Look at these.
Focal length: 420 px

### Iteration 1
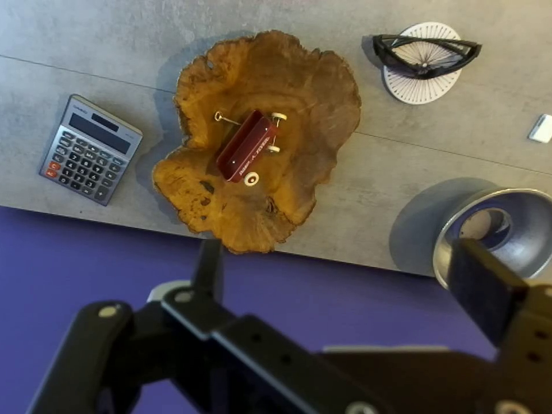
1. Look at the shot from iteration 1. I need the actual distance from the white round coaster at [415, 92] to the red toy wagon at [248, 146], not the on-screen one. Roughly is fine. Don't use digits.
twenty-four centimetres

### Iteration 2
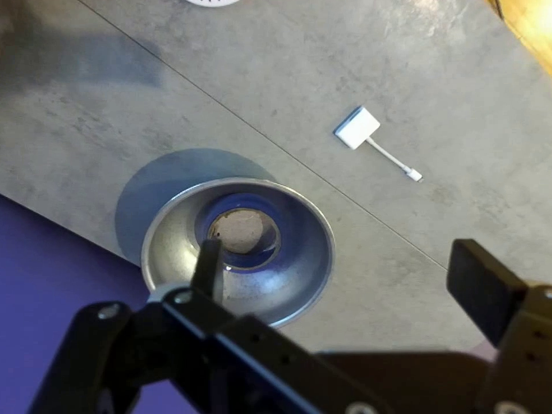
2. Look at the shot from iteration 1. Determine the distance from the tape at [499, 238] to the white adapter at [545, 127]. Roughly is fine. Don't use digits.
eighteen centimetres
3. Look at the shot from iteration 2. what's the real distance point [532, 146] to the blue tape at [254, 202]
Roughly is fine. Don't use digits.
thirty centimetres
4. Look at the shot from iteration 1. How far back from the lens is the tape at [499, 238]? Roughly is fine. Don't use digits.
seventy centimetres
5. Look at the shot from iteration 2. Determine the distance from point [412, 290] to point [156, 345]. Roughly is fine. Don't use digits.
fifty centimetres
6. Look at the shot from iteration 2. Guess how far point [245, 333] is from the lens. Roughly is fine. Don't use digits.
nine centimetres
